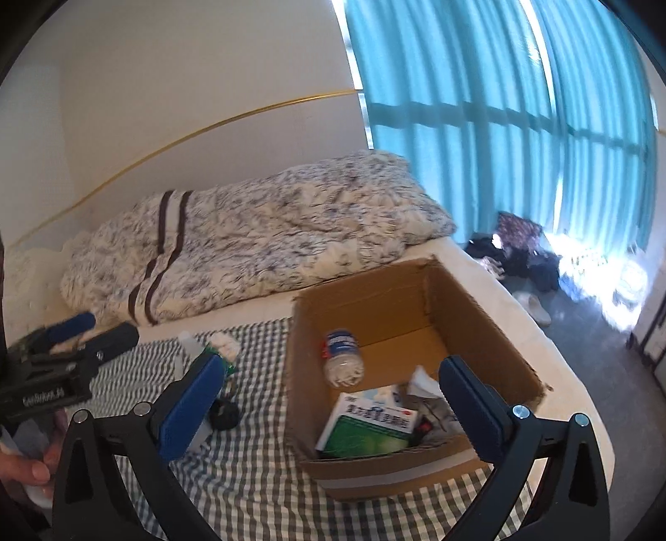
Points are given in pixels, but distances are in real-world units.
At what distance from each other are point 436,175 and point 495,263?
68.3cm

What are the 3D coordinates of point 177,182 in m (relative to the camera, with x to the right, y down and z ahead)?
(-0.894, -0.516, 1.238)

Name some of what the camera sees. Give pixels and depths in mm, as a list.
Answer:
- medicine carton (371, 426): 235 mm
- cardboard box (374, 301): 410 mm
- bottle (344, 355): 375 mm

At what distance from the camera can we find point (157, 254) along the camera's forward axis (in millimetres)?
883

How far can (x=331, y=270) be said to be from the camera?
25.81 inches

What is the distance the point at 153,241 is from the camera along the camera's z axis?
35.01 inches

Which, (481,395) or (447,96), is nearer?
(481,395)

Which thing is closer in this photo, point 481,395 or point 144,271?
point 481,395

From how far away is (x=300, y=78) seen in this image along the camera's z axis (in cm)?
106.6

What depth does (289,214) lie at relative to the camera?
0.86 metres

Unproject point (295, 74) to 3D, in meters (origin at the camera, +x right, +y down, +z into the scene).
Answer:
(-0.194, -1.022, 1.049)

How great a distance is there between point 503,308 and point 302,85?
132.1cm

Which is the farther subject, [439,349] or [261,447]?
[439,349]

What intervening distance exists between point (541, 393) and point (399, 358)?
0.885ft

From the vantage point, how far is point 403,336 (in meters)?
0.44

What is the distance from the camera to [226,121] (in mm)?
1134

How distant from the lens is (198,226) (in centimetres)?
100.9

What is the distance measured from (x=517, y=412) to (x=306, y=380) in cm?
27.0
